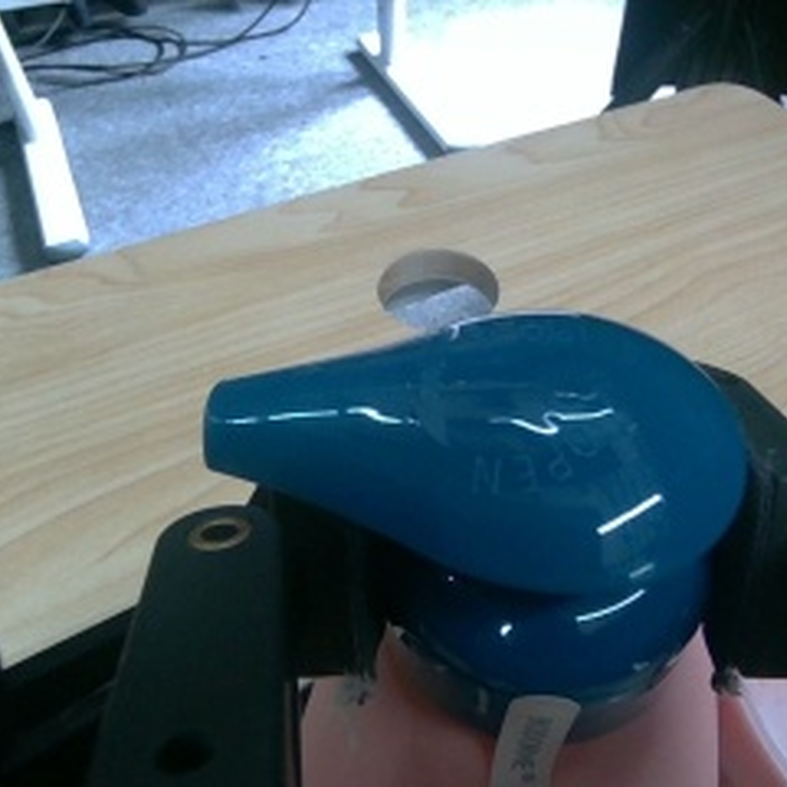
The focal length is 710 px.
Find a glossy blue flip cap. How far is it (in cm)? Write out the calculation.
Position in the image: (523, 441)
Edges: (208, 454), (742, 454)
Span in the image = 742 − 208 = 534 px
True span ≈ 5.5 cm
Distance = focal length × true span / span in the image = 710 × 5.5 / 534 = 7.3 cm
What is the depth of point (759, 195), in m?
0.35
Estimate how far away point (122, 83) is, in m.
1.55
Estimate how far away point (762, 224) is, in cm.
33.5
